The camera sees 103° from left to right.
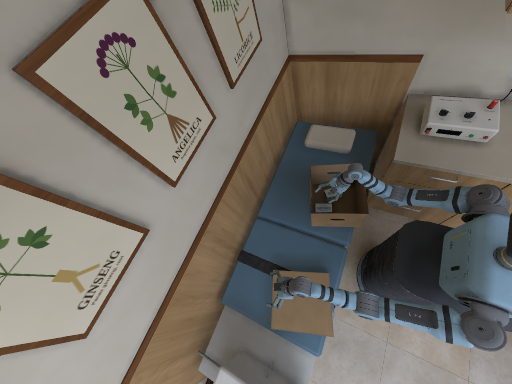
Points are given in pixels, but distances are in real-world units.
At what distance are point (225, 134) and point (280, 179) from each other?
701 mm

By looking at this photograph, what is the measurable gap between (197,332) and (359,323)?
1166 millimetres

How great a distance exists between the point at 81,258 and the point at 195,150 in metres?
0.471

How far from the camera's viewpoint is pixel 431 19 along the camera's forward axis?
0.943 m

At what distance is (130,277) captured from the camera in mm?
691

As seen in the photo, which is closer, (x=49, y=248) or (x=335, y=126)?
(x=49, y=248)

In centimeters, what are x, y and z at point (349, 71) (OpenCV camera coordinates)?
(58.4, -75.2, 128.7)

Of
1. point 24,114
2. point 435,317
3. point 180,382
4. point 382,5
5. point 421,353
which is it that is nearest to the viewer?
point 24,114

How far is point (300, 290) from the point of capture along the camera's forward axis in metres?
0.762

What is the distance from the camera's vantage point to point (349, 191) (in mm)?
1377

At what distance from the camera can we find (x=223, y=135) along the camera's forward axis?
94.8 centimetres

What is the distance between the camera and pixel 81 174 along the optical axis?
19.24 inches

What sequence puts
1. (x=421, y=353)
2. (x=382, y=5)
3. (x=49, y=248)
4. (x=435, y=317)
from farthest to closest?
(x=421, y=353) > (x=382, y=5) > (x=435, y=317) > (x=49, y=248)

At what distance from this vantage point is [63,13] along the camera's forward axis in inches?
15.52

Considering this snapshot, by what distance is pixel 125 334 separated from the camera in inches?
28.94

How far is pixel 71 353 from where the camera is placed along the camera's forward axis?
1.898 feet

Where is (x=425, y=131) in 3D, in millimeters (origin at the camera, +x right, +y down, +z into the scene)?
(899, -321, 1094)

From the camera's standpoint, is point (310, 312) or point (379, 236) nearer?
point (310, 312)

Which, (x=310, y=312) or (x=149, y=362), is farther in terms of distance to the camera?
(x=310, y=312)

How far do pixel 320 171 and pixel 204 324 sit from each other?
3.883 feet

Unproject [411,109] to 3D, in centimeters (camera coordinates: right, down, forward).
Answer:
(92.0, -48.8, 122.0)

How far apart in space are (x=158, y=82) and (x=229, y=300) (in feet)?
3.981

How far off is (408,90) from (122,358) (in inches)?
76.44
